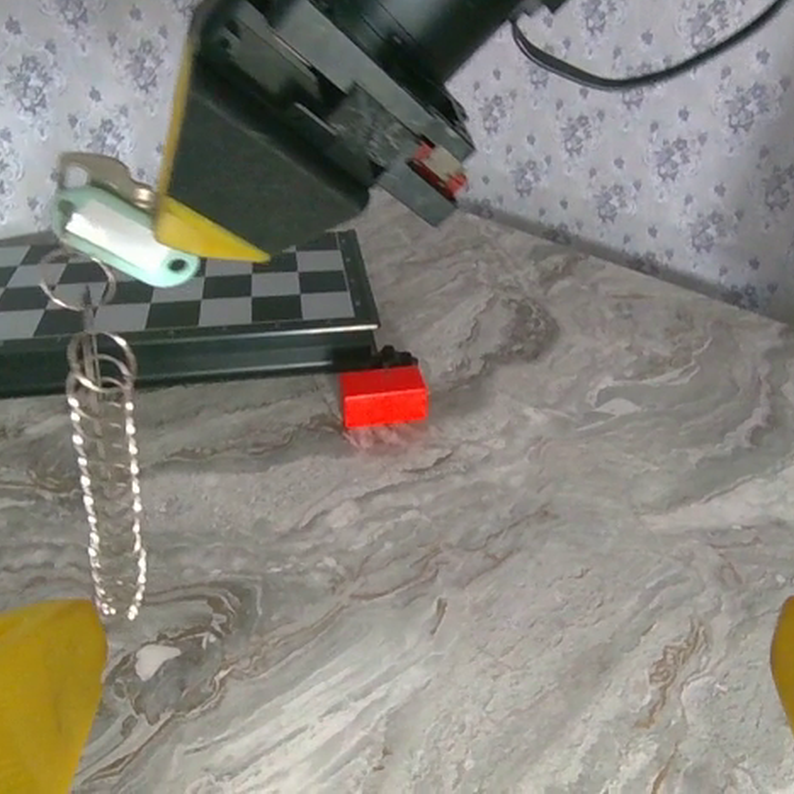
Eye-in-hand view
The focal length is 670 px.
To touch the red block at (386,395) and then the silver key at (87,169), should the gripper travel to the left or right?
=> Left
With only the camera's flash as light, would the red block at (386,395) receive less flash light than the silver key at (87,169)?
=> Yes
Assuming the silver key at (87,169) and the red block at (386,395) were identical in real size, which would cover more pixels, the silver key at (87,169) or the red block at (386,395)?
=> The silver key
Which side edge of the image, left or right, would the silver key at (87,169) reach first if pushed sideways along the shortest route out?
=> Left
